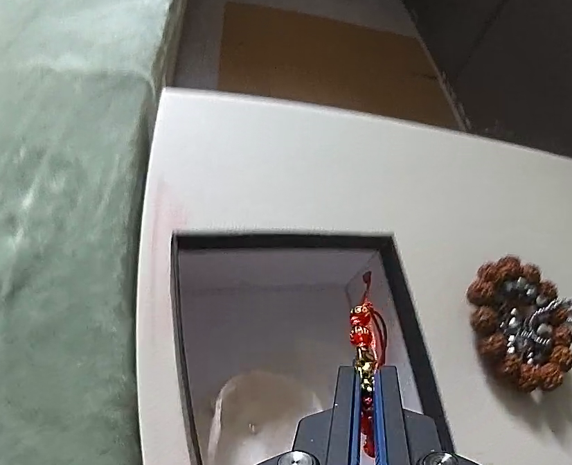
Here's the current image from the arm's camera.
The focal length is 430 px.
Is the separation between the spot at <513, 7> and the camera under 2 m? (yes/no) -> Yes.
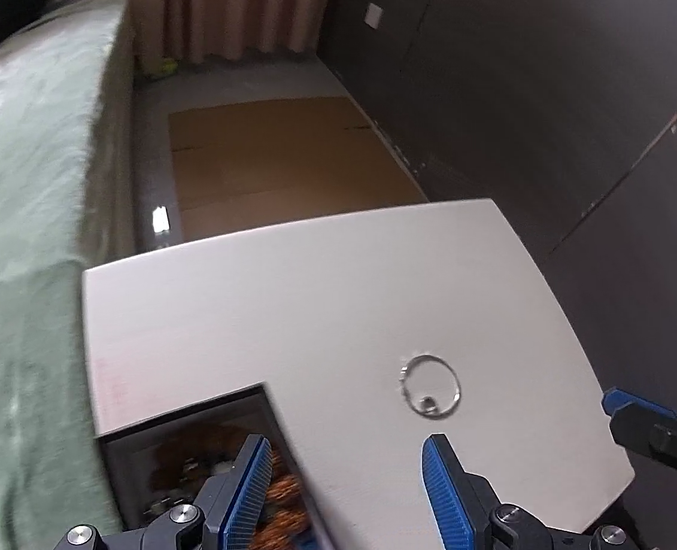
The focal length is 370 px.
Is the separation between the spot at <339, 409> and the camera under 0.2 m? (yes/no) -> No.
